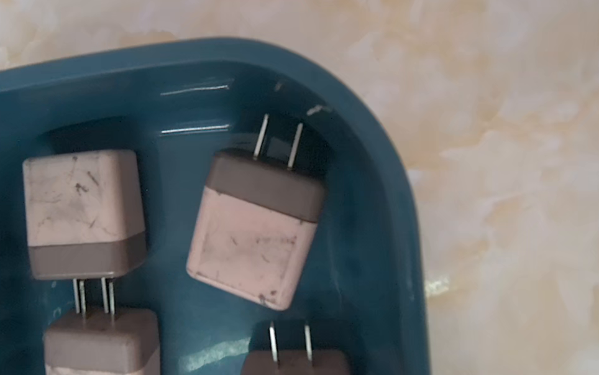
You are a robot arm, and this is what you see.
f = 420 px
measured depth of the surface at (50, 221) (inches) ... 5.8
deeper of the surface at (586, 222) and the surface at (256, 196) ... surface at (586, 222)
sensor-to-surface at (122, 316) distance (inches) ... 6.5
